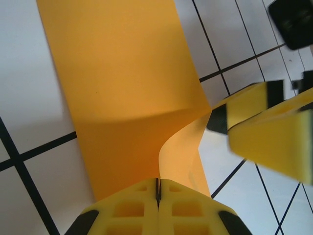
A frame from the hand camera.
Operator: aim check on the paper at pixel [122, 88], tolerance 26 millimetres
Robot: No
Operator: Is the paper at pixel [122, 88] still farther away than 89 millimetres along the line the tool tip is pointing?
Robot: No
